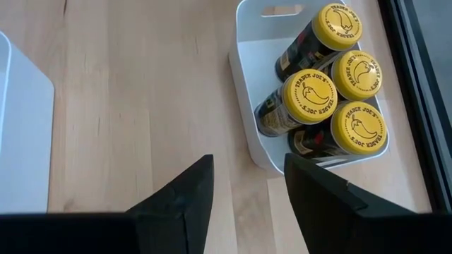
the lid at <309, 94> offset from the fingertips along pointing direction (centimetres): 10
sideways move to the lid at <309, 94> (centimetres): 6 to the right
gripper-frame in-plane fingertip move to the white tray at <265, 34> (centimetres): 4 to the right, then 6 up
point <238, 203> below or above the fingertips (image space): below
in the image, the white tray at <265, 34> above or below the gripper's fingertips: above
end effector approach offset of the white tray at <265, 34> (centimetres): 25
